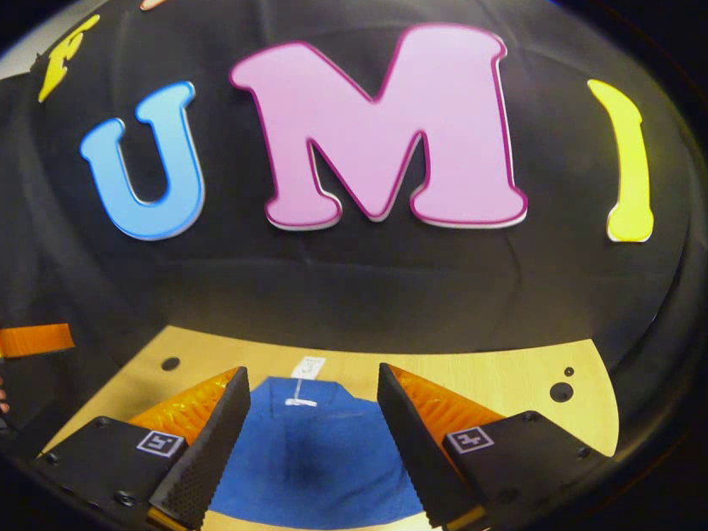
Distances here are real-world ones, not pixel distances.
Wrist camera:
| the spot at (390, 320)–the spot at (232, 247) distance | 12.5 inches |
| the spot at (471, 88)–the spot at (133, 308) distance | 39.1 inches |
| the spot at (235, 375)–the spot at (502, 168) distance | 14.5 inches |
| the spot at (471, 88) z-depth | 9.6 inches |
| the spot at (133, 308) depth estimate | 24.5 inches |
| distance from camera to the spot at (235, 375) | 5.0 inches |
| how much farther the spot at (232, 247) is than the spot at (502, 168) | 5.5 inches |
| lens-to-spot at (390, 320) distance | 19.0 inches |
